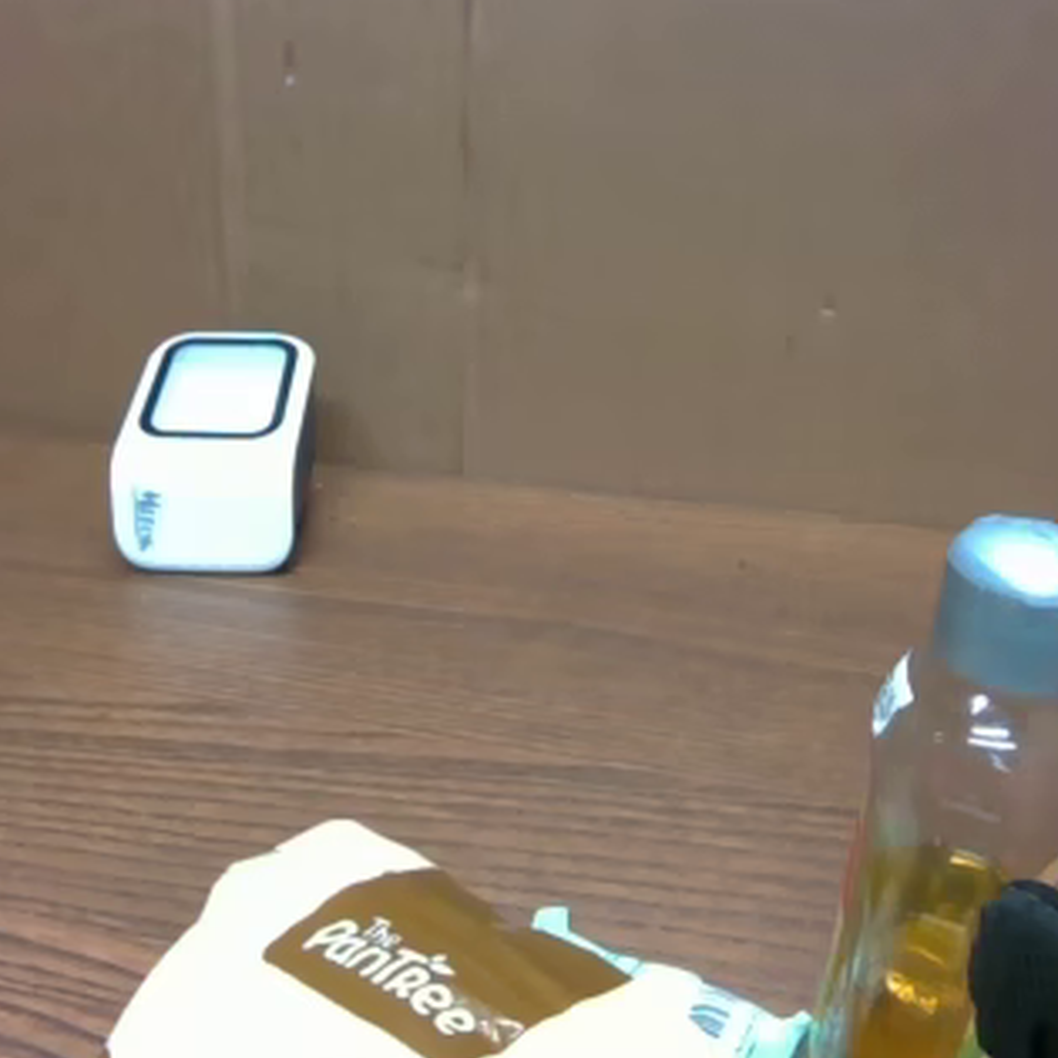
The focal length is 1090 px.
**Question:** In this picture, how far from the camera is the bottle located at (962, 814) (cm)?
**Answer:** 21.2 cm

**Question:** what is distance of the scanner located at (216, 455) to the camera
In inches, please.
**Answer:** 20.6 in

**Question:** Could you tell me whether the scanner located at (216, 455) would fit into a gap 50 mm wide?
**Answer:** No

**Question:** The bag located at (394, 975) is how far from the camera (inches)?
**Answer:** 9.8 in

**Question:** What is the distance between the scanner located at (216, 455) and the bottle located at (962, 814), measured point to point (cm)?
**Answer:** 38.8 cm

